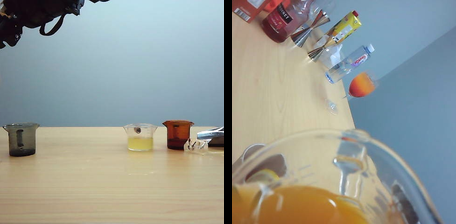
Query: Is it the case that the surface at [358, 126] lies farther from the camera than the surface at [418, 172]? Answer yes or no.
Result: yes
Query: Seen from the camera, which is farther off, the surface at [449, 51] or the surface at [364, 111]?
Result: the surface at [364, 111]
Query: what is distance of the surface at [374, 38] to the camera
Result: about 217 cm
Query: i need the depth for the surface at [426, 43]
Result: about 232 cm
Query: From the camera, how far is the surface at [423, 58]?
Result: about 230 cm
